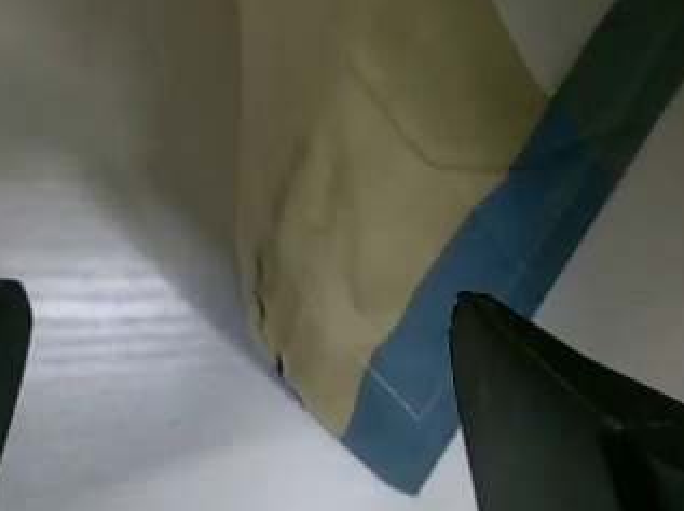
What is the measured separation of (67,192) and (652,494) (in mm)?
117

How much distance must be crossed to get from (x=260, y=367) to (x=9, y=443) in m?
0.06

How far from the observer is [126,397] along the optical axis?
0.18 metres

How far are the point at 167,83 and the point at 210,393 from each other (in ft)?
0.24

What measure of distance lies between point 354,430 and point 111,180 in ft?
0.35

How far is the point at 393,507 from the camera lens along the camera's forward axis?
25.6 cm

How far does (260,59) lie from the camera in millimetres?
174

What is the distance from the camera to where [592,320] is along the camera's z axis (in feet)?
0.99

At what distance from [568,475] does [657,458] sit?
0.02m

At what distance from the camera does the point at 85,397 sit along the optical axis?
171 mm

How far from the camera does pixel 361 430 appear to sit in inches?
9.25

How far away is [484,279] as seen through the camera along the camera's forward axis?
0.812ft

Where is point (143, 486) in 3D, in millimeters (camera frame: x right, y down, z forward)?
(-45, 52, 190)

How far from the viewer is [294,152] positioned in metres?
0.19

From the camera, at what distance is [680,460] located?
0.08 metres

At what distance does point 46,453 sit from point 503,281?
0.14 m

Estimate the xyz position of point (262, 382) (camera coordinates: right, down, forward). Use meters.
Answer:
(-0.019, 0.030, 0.204)

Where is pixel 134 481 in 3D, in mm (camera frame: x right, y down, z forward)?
(-46, 50, 187)
